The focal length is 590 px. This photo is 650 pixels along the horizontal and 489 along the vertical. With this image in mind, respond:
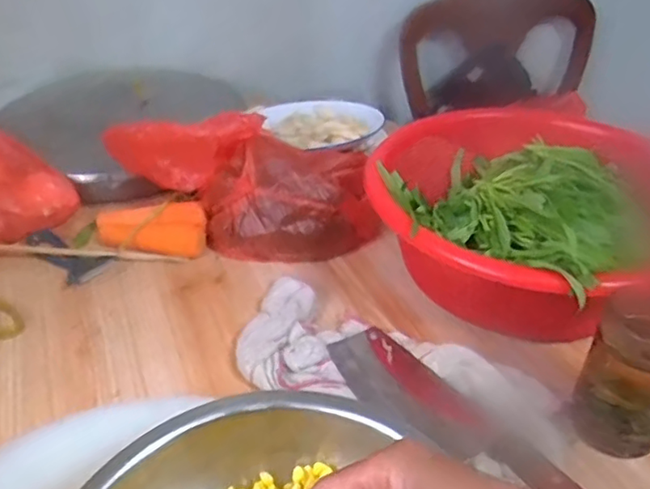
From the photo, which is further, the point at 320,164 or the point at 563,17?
the point at 563,17

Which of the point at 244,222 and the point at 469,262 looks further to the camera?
the point at 244,222

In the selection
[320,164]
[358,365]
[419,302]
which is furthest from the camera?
[320,164]

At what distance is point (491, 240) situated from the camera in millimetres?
571

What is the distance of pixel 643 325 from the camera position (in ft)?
1.665

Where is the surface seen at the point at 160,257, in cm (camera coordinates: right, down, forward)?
(-21.4, 1.7, 76.6)

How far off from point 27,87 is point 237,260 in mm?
708

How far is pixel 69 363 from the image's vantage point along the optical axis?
0.619 meters

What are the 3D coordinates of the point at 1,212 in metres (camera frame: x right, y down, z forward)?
(-0.421, -0.042, 0.764)

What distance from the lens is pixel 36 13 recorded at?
1127 mm

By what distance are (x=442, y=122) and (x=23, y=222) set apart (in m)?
0.558

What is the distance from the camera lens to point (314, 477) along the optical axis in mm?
441

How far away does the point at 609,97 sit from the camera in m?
1.441

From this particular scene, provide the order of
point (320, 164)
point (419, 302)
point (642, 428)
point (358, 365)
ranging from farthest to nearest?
point (320, 164)
point (419, 302)
point (358, 365)
point (642, 428)

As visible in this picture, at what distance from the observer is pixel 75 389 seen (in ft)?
1.936

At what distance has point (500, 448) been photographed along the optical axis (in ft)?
1.646

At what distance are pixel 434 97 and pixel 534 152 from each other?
0.658 meters

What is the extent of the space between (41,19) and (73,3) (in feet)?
0.224

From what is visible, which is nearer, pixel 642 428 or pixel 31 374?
pixel 642 428

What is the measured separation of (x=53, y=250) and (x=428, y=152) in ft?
2.143

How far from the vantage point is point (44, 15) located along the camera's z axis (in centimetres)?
113.3

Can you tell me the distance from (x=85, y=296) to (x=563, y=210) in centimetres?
54.1

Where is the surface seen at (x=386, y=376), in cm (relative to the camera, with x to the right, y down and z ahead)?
(6.0, 12.8, 57.4)
